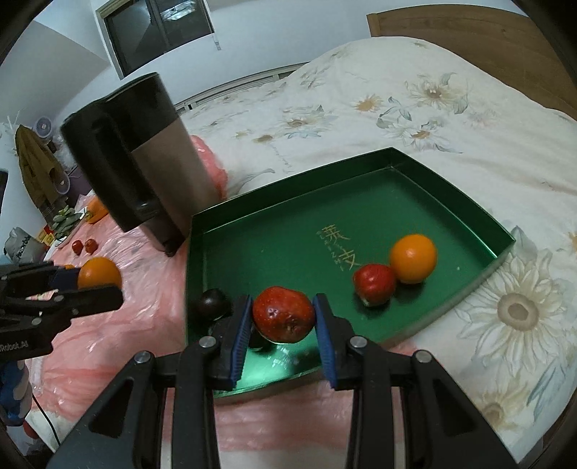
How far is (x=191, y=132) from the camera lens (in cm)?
73.8

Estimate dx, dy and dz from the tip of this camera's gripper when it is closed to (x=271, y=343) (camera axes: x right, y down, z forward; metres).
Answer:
(-0.010, 0.044, 0.033)

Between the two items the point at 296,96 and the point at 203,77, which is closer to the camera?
the point at 296,96

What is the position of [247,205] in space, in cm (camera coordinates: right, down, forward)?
(-4.5, -4.6, 28.1)

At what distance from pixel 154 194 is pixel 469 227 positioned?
37.0cm

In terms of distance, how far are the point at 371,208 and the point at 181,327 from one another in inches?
9.39

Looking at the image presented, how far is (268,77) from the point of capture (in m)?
1.539

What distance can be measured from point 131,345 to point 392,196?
341 mm

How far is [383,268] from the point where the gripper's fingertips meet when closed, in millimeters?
79

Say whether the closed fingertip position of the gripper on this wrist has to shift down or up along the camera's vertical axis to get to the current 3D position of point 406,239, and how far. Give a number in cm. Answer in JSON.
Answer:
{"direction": "up", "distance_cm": 3.8}

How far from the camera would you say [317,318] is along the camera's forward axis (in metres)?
0.104

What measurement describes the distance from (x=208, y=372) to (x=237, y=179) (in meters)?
0.336

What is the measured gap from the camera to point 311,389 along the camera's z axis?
131 millimetres

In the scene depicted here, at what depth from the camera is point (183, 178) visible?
0.260 meters

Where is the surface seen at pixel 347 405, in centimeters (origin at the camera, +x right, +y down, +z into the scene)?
(4.4, 11.1, 11.6)

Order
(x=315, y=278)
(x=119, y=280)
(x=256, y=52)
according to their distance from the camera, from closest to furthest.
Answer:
(x=119, y=280) → (x=315, y=278) → (x=256, y=52)

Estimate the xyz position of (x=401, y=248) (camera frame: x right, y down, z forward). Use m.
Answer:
(0.091, 0.005, 0.153)

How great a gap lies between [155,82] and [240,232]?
224 mm

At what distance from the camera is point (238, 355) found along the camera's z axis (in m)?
0.077

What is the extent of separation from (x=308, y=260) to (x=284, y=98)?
2.483 feet

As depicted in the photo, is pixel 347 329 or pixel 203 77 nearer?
pixel 347 329

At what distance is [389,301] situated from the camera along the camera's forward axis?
0.161 metres

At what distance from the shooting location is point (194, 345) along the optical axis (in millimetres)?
75

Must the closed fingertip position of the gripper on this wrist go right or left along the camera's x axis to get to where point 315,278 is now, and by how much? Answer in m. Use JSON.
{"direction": "right", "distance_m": 0.029}

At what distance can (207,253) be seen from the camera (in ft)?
0.840

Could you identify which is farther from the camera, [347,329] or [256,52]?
[256,52]

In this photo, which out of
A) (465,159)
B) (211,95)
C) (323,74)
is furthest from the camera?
(211,95)
